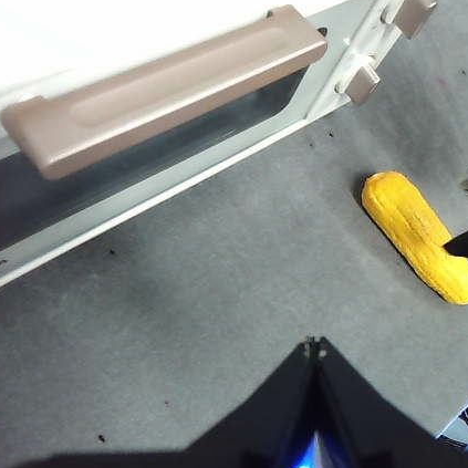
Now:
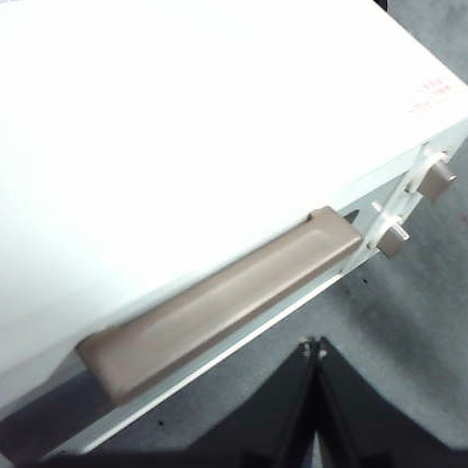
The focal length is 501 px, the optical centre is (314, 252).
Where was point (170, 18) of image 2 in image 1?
out of view
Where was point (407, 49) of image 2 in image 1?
out of view
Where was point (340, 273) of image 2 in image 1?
[304, 119]
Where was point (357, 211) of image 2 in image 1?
[325, 31]
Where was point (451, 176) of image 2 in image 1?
[433, 3]
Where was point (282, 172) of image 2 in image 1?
out of view
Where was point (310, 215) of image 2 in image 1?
[270, 12]
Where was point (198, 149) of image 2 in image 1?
out of view
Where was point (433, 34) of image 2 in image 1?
out of view
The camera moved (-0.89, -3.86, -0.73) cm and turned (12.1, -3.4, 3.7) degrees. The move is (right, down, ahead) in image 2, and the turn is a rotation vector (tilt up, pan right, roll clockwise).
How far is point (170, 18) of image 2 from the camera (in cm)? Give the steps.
Same point in image 1: out of view, so can't triangulate
Estimated depth ~ 28.7 cm
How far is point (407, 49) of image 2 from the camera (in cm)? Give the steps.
Same point in image 1: out of view, so can't triangulate
Estimated depth ~ 33.1 cm
